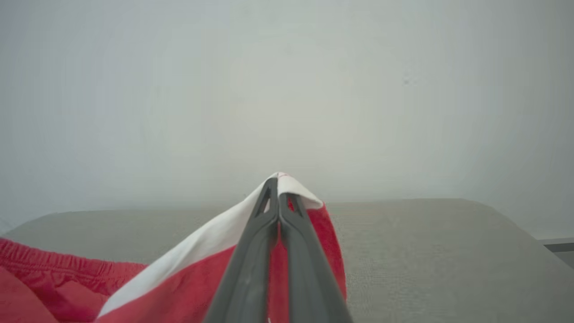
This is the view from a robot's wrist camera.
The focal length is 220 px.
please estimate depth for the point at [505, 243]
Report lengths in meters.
0.293 meters.

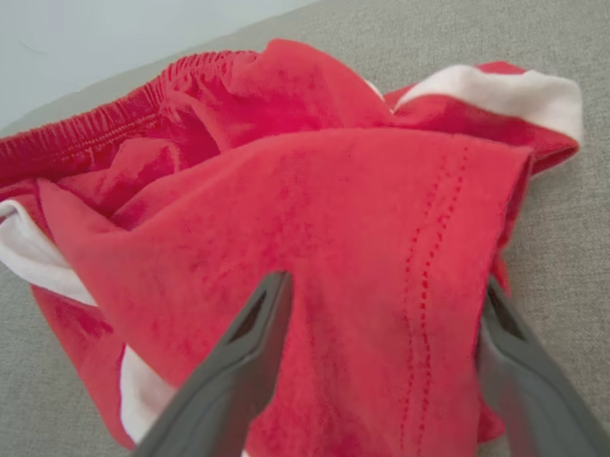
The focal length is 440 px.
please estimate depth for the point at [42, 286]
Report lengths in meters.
0.203 meters.

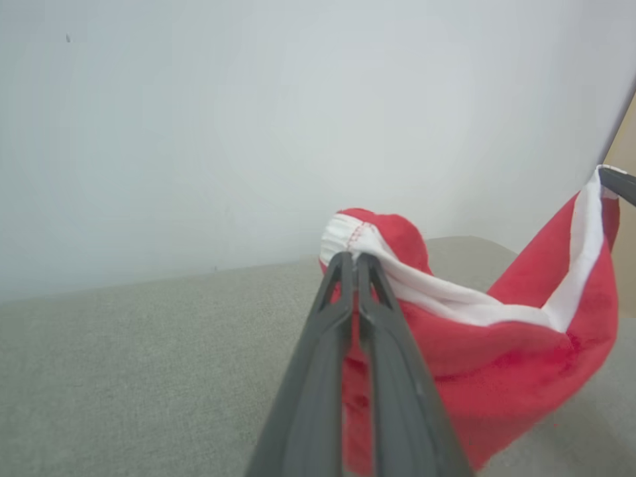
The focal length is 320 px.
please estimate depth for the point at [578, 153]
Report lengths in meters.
0.998 meters.

